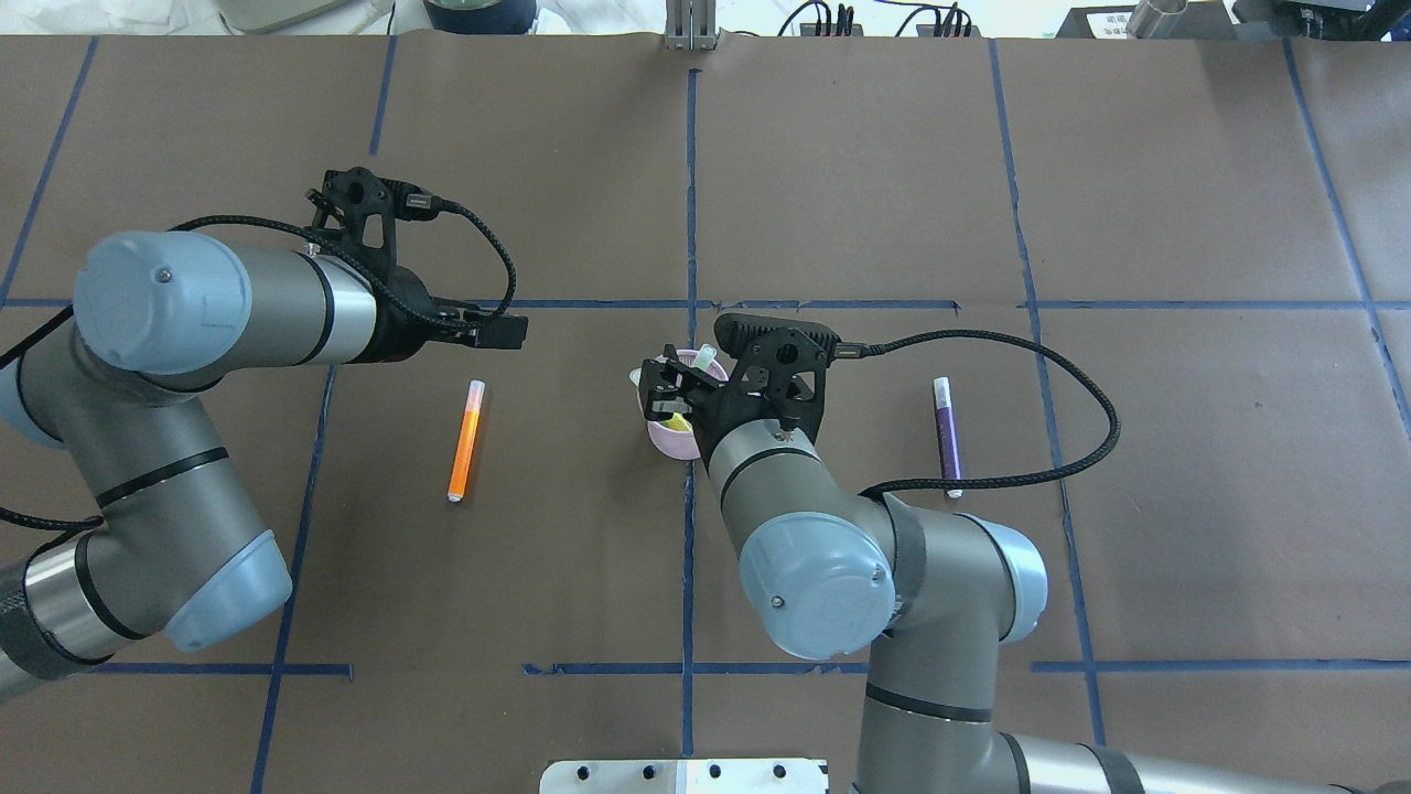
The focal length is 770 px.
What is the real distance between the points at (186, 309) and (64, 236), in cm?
74.3
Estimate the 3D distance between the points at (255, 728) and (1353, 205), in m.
1.359
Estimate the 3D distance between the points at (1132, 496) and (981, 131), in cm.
48.7
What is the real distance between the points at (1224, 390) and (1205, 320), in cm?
8.8
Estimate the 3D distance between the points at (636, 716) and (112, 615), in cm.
43.9
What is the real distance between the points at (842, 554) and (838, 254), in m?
0.592
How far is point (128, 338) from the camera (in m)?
0.395
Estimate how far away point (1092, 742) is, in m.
0.735
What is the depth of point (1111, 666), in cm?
76.2
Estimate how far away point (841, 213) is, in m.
0.942
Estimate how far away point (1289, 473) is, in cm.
83.0
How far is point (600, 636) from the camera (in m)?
0.765
